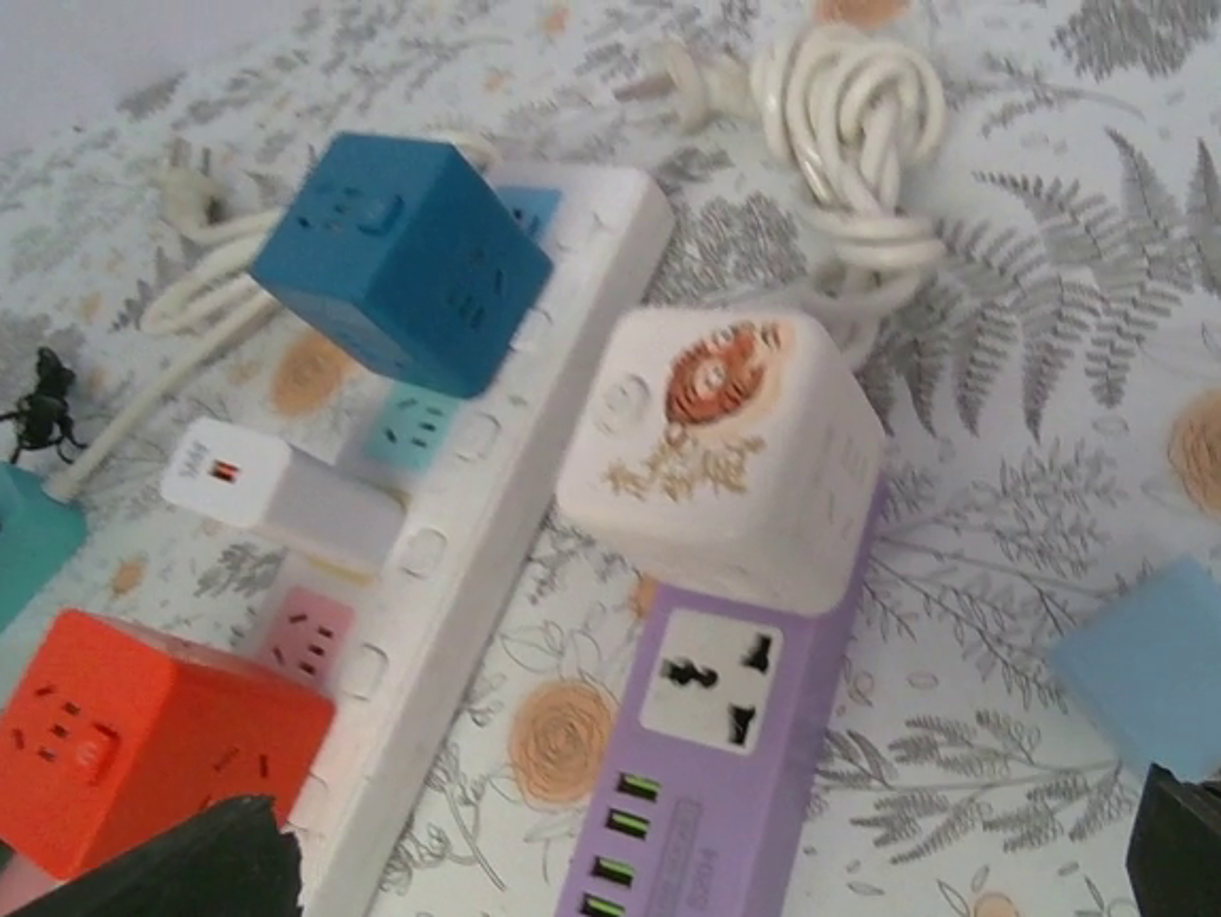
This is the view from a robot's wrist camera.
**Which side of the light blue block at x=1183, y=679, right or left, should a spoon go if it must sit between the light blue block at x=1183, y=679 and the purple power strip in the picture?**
left

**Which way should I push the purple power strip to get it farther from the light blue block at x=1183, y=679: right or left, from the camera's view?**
left

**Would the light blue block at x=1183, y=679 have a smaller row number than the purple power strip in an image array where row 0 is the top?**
yes

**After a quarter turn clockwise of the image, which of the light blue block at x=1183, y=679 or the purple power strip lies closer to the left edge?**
the purple power strip

